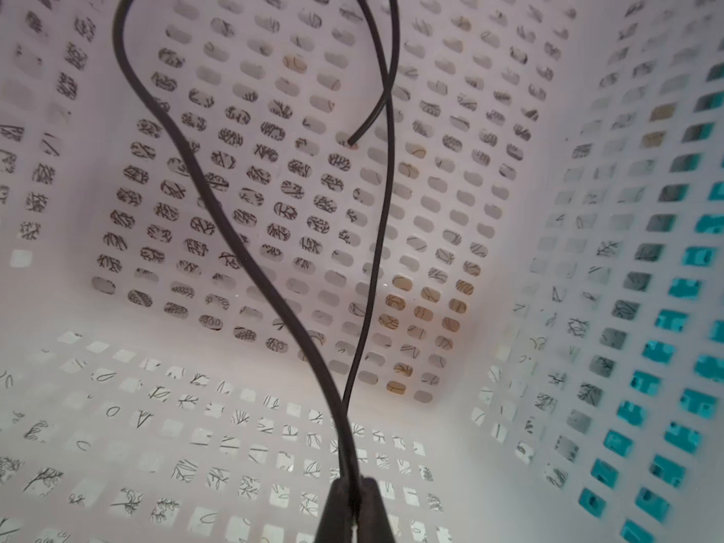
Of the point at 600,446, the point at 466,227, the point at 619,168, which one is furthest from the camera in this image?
the point at 466,227

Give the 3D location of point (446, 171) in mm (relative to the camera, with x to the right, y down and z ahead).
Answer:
(40, -44, 171)

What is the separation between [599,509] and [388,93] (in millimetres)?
169

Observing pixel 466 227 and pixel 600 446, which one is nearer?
pixel 600 446

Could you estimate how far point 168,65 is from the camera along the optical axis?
5.83 inches

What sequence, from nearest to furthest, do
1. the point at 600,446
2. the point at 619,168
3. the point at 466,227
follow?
the point at 600,446 → the point at 619,168 → the point at 466,227

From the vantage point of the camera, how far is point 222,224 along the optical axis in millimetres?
151

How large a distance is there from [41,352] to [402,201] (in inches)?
6.79

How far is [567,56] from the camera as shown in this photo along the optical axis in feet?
0.582

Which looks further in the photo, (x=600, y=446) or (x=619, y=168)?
(x=619, y=168)

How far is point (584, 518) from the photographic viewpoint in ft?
0.357

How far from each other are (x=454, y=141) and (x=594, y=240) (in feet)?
0.241

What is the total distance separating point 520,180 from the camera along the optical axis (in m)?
0.176

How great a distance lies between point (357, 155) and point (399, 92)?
0.033m

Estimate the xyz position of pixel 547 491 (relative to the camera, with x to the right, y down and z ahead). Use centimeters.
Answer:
(6.8, 7.5, 12.2)

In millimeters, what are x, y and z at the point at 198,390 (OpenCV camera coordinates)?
(-79, 53, 161)

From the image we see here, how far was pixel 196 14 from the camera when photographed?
14.9cm

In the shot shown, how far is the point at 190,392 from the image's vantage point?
0.160 metres

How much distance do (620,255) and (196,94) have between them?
17.9 centimetres

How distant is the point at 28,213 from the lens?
131 millimetres

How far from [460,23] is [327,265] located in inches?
4.76

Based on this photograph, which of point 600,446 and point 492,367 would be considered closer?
point 600,446

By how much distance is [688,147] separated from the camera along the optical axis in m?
0.125
